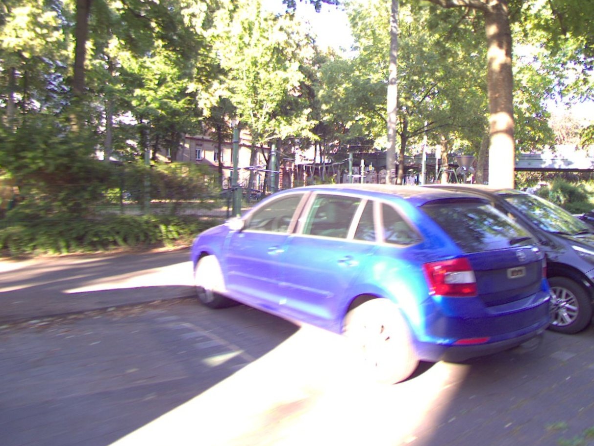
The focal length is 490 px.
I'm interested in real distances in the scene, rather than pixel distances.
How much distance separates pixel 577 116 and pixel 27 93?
76.8 m

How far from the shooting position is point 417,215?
143 inches

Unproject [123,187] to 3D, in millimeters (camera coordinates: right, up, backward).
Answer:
(-3328, 660, -9477)

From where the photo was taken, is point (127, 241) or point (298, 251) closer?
point (298, 251)

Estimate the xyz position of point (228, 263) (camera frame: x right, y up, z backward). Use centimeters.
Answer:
(-76, -42, -545)

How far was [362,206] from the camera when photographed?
402cm

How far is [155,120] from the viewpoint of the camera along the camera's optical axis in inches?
883

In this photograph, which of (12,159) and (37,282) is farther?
(12,159)

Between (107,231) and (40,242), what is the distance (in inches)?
44.7

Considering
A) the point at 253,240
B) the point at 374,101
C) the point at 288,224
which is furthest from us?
the point at 374,101

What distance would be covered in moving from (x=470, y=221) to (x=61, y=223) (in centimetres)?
737

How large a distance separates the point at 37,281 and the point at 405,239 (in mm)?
4861

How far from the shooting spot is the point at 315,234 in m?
4.34

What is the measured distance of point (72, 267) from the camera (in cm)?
724

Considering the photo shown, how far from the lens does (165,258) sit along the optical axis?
27.1ft

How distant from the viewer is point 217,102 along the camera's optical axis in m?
36.7

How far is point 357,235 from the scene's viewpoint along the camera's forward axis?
3956 mm

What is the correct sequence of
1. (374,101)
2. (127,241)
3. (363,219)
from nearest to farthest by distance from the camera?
1. (363,219)
2. (127,241)
3. (374,101)

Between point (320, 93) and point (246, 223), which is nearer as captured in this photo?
point (246, 223)

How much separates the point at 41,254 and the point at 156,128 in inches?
564

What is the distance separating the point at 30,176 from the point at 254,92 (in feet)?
69.4

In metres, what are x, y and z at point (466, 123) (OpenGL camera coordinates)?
(7.42, 4.17, -20.76)

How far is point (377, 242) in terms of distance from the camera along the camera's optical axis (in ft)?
12.4
